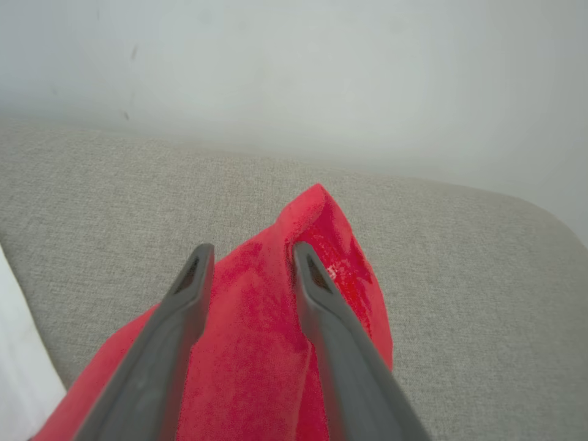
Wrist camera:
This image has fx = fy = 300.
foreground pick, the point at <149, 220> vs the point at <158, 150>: point at <149, 220>
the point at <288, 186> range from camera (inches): 10.3
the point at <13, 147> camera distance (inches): 8.7
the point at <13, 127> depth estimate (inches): 9.3
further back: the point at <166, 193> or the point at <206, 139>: point at <206, 139>
